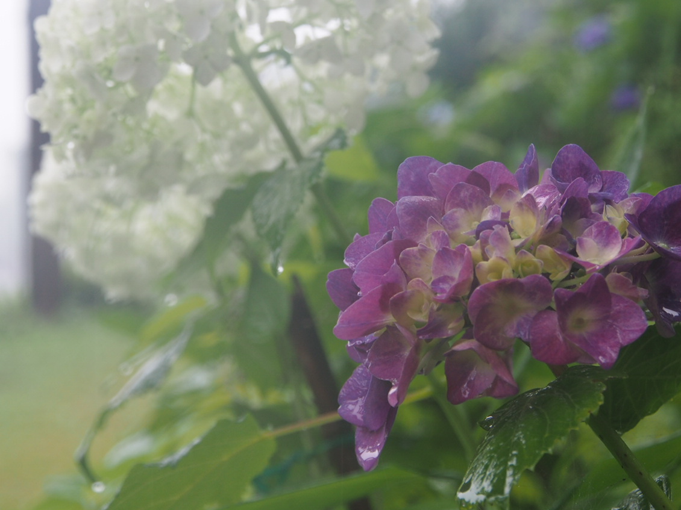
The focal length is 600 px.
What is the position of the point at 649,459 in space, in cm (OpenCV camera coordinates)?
(16, 11, 30)

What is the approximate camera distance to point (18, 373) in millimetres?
1256

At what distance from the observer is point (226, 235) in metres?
0.43

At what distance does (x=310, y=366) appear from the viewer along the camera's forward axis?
48 cm

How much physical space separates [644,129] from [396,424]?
17.9 inches

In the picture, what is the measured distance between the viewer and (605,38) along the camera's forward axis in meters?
1.48

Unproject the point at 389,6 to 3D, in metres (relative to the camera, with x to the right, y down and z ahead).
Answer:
(0.03, -0.16, 0.38)

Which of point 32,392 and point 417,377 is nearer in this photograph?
point 417,377

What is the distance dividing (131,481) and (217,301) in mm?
236

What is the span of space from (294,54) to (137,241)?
0.88 feet

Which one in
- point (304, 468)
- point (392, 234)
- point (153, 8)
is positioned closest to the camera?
point (392, 234)

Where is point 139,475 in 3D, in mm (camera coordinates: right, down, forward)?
(-103, 114, 312)

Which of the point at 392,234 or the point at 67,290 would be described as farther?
the point at 67,290

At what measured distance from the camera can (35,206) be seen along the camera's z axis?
1.81 ft

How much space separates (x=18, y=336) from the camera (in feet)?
4.70

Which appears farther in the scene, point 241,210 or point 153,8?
point 241,210

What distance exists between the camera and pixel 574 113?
1381 millimetres

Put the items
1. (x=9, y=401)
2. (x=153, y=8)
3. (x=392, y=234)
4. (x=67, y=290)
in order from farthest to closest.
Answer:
(x=67, y=290) > (x=9, y=401) > (x=153, y=8) > (x=392, y=234)

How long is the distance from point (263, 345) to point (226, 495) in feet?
0.67

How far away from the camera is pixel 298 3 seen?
367 millimetres

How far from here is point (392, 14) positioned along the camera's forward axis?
409 mm

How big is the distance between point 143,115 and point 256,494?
1.12 feet

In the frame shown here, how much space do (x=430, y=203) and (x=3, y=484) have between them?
911 mm
